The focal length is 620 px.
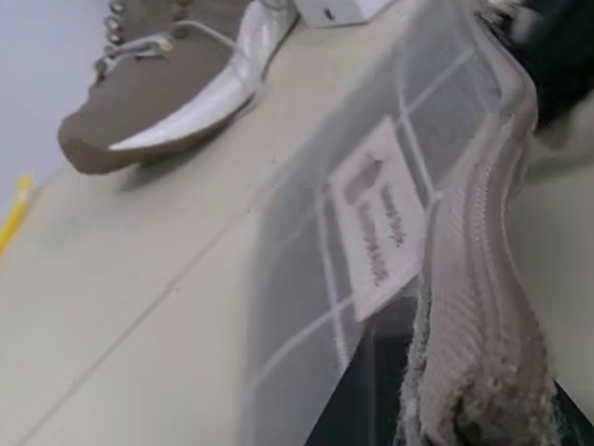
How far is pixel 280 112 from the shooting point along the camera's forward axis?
1.308ft

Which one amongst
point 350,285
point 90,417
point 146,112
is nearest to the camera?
point 350,285

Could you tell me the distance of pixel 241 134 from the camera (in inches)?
16.02

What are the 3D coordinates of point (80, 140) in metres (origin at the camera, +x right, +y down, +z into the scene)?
(-0.132, -0.050, 0.400)

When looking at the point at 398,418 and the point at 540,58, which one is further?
the point at 540,58

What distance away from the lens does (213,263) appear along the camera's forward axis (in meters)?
0.29

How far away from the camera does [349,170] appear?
0.543 feet

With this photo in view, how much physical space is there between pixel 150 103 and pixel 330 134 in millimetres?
245

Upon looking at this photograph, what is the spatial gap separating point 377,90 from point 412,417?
127 millimetres

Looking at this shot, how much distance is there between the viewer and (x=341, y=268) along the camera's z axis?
0.14 meters

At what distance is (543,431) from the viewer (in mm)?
55

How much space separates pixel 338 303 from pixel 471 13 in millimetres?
81

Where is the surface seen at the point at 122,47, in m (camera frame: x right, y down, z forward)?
(-0.119, -0.121, 0.451)

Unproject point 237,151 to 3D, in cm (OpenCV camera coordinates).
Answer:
(-3.6, -4.3, 38.8)

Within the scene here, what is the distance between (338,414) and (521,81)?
0.259 ft

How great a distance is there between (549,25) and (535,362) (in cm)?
12.5

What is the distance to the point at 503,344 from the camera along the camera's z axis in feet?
0.19

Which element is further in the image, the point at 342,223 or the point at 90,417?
the point at 90,417

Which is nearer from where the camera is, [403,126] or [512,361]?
[512,361]

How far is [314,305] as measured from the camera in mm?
145

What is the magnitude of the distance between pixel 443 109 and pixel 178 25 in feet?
1.09

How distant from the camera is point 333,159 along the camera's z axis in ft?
0.58

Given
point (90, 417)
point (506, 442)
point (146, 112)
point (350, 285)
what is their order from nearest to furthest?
point (506, 442), point (350, 285), point (90, 417), point (146, 112)
